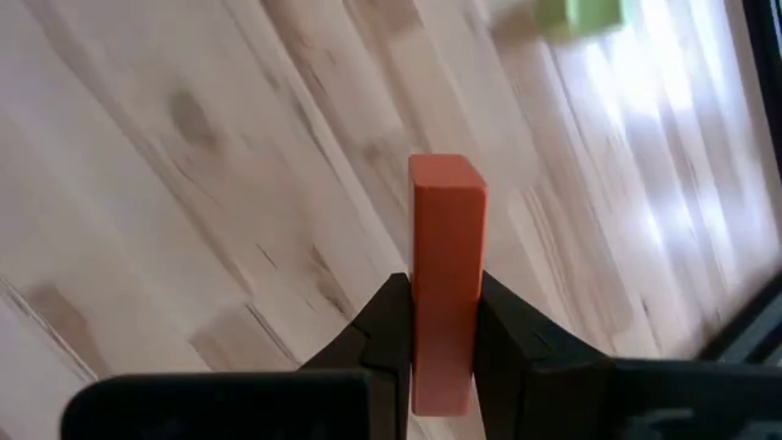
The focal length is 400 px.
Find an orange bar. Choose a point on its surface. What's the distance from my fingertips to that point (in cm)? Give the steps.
Where the fingertips would meet: pixel (437, 288), depth ≈ 10.9 cm
Orange bar: pixel (446, 182), depth ≈ 8.0 cm
Forward = object depth - fingertip depth = 8.0 - 10.9 = -2.9 cm
Right of the fingertips ≈ -0.1 cm
Down from the fingertips ≈ -2.6 cm
Straight-line distance = sqrt(forward^2 + right^2 + down^2) = sqrt((-2.9)^2 + (-0.1)^2 + (-2.6)^2) = 3.9 cm
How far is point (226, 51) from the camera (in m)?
0.216
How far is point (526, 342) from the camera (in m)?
0.067
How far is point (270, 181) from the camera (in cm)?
23.2
